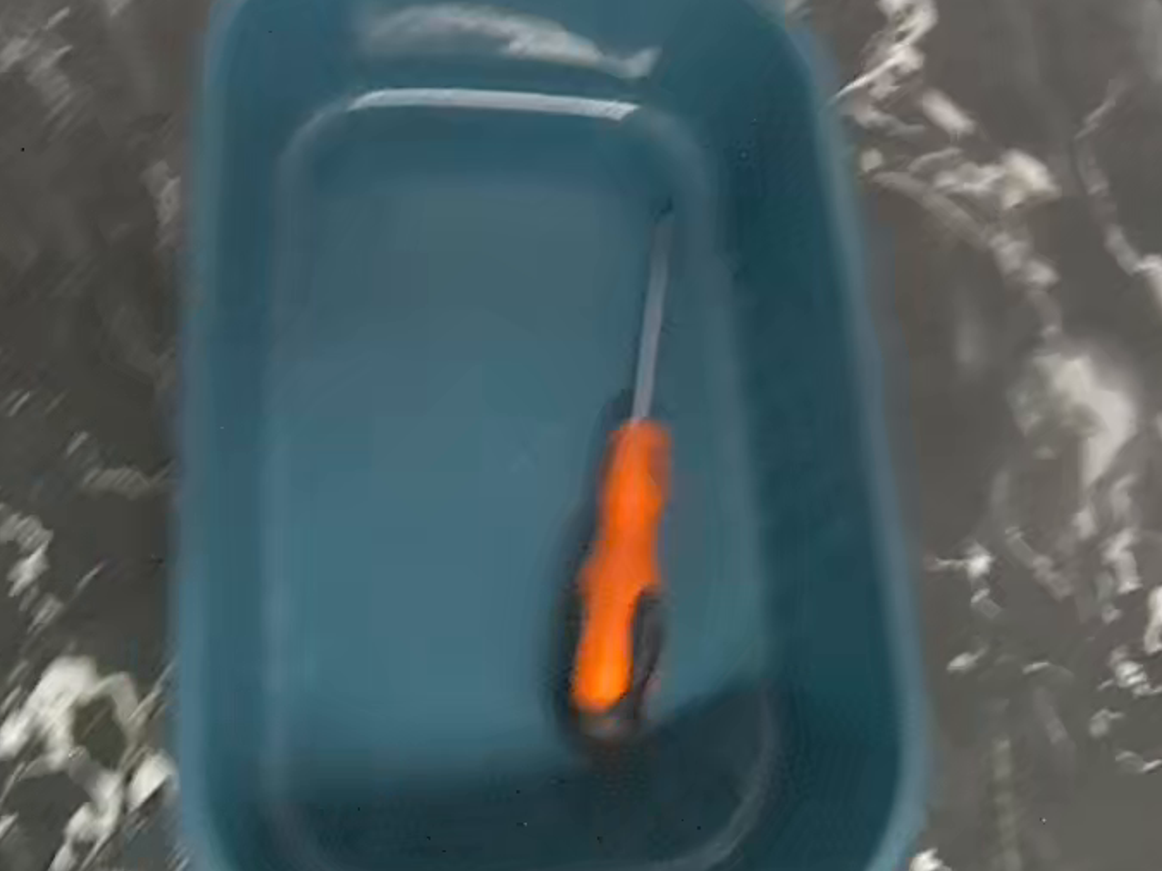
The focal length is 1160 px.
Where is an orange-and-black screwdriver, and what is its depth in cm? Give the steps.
Position in the image: (618, 579)
Endpoints: (608, 746), (653, 230)
Apparent size = √((653 − 608)² + (746 − 230)²) = 518 px
Actual size ≈ 14.4 cm
Distance from the camera = focal length × actual size ÷ apparent size = 1160 × 14.4 ÷ 518 = 32.2 cm
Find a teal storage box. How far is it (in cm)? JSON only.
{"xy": [469, 90], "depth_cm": 35.8}
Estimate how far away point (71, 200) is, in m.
0.32
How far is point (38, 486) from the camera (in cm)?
29.9
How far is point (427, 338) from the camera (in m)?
0.33
